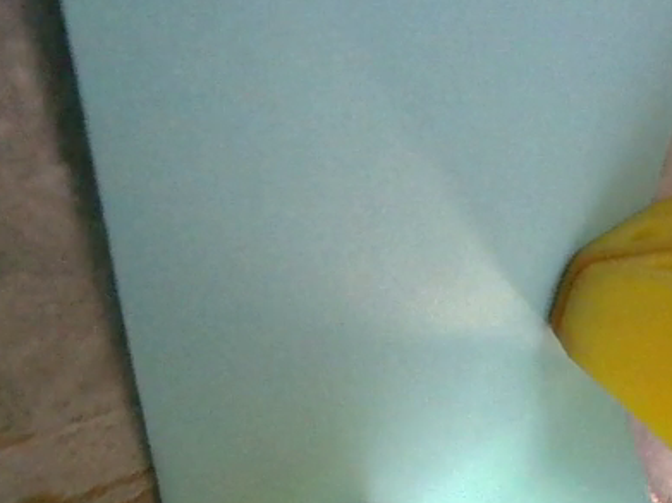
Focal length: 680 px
In this image, the depth of pixel x=361, y=148 is roughly 2.6 in.
By my estimate, pixel x=79, y=316 is 2.0 in from the camera.
Seen from the camera, pixel x=406, y=42 lies at a depth of 2.5 in.
The distance from the camera to pixel x=330, y=155 is 2.5 in.
Pixel x=403, y=225 has a depth from the camera of 2.9 in.
In this image, the depth of pixel x=320, y=78 is roughly 2.3 in.
